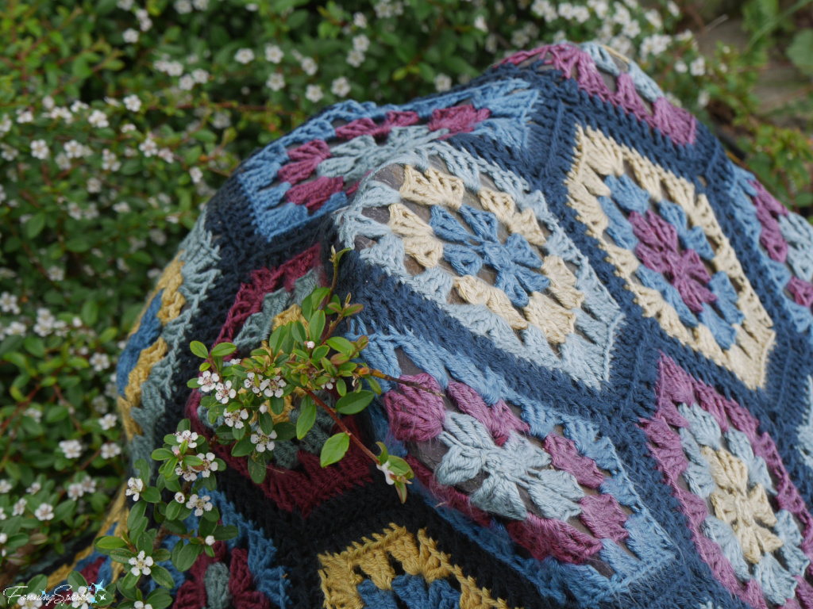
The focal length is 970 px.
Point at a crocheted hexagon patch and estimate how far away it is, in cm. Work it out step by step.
Location: (486, 257)
Edges: (376, 176), (610, 349)
Size in pixels = √((610 − 376)² + (349 − 176)²) = 291 px
Real size ≈ 12.5 cm
Distance = focal length × real size / size in pixels = 970 × 12.5 / 291 = 41.7 cm
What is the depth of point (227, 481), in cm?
43.9
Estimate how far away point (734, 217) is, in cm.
53.0
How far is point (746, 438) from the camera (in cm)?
46.4
